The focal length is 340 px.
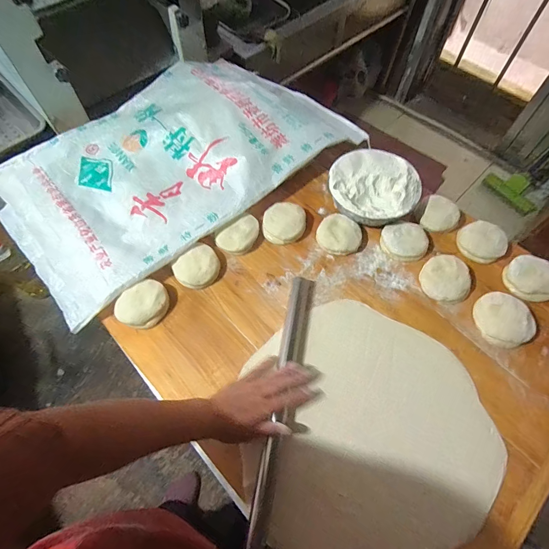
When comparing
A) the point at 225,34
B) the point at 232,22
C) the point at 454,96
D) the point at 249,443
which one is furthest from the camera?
the point at 454,96

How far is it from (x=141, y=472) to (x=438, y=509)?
1164mm

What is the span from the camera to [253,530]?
50.4 centimetres

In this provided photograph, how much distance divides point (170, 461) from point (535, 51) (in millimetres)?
2684

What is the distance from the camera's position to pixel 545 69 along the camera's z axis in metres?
1.822

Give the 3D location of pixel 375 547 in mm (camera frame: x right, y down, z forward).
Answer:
(152, 413, 512)

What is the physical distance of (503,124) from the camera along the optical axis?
7.234ft

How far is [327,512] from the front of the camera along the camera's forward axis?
1.752ft

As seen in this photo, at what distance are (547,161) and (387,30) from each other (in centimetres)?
110.4

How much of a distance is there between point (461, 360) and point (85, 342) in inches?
58.35

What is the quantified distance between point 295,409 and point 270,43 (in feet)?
4.064

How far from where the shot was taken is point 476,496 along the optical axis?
1.733 ft

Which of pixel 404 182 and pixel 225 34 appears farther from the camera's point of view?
pixel 225 34

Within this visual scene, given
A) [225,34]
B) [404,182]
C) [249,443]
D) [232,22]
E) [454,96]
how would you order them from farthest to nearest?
[454,96] → [232,22] → [225,34] → [404,182] → [249,443]

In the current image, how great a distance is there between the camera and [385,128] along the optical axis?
2.164 metres

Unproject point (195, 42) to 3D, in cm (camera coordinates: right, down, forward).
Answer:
(-23.3, -68.6, 100.1)

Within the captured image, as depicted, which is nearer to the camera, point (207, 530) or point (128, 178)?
point (128, 178)

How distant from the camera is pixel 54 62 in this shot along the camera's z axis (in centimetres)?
81.2

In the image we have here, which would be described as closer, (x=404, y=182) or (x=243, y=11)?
(x=404, y=182)

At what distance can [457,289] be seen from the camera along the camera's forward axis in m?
0.675

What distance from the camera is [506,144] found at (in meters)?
1.994

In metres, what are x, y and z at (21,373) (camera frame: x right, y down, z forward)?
(-1.012, 0.394, 1.353)

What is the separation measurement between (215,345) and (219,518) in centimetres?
95.3
